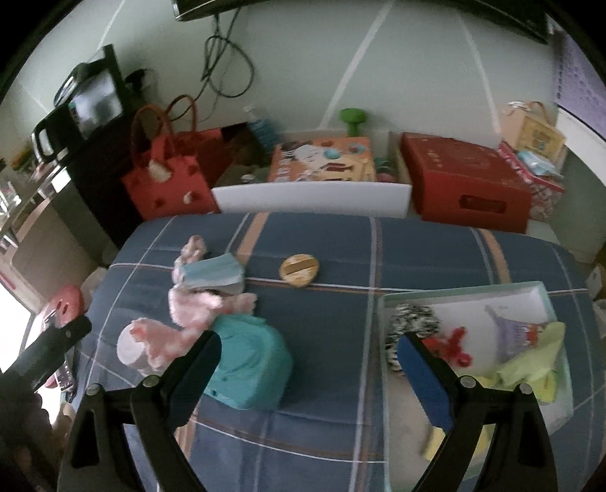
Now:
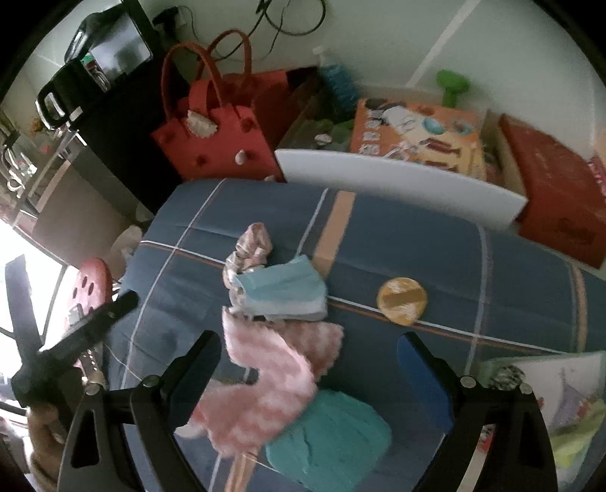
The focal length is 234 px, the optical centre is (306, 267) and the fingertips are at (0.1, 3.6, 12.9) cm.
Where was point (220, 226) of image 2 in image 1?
[171, 245]
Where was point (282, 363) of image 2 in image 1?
[208, 313]
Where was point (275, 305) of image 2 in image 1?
[206, 281]
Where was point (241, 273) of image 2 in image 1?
[183, 266]
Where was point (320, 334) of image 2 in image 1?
[239, 299]
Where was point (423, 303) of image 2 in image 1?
[316, 268]
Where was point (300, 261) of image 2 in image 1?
[226, 255]
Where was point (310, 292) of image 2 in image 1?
[232, 272]
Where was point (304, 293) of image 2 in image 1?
[228, 273]
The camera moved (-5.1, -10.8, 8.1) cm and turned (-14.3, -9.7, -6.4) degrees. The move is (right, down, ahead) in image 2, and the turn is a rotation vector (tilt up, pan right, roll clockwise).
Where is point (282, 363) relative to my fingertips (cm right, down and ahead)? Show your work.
In image 1: (208, 313)
Lens distortion: small
Corrected for the turn = (208, 313) rotated by (14.3, 9.7, 6.4) degrees = (252, 245)
Shift in y = 245 − 363 = -118 px
Pixels from centre = 245 − 267 = -22 px
Depth = (focal length × move down − pixels from centre × move ahead) ÷ shift = (234 × (-10.8) − (-22) × 8.1) ÷ (-118) = (-2527.2 − (-178.2)) ÷ (-118) = -2349 ÷ (-118) = 19.9 cm
Right of the camera ≈ -2.2 cm
Down from the camera ≈ 8.7 cm
Offset = (right, down, depth) − fingertips = (-2.2, 8.7, 19.9) − (0.1, 3.6, 12.9) = (-2.3, 5.1, 7.0) cm
If I closed now, would that point be between the fingertips? no
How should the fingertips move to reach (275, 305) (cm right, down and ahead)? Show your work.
In image 1: (206, 281)
Lens distortion: small
Corrected for the turn = (206, 281) rotated by (14.3, 9.7, 6.4) degrees = (251, 214)
Shift in y = 214 − 305 = -91 px
Pixels from centre = 214 − 267 = -53 px
Depth = (focal length × move down − pixels from centre × move ahead) ÷ shift = (234 × (-10.8) − (-53) × 8.1) ÷ (-91) = (-2527.2 − (-429.3)) ÷ (-91) = -2097.9 ÷ (-91) = 23.1 cm
Right of the camera ≈ -3.1 cm
Down from the camera ≈ 3.9 cm
Offset = (right, down, depth) − fingertips = (-3.1, 3.9, 23.1) − (0.1, 3.6, 12.9) = (-3.2, 0.3, 10.2) cm
If I closed now, would that point be between the fingertips? no
